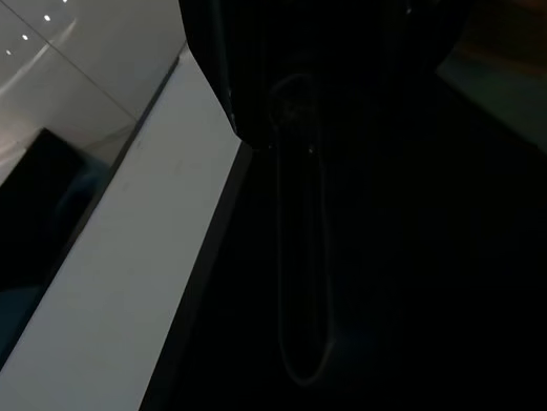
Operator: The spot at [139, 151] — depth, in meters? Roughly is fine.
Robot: 0.77 m.
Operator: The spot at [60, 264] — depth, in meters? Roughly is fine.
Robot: 0.67 m.
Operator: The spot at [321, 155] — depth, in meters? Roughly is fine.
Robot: 0.07 m.
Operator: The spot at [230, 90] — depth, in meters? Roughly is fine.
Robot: 0.07 m.
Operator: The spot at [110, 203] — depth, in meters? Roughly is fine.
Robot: 0.70 m.
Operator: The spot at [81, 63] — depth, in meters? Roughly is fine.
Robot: 0.98 m.
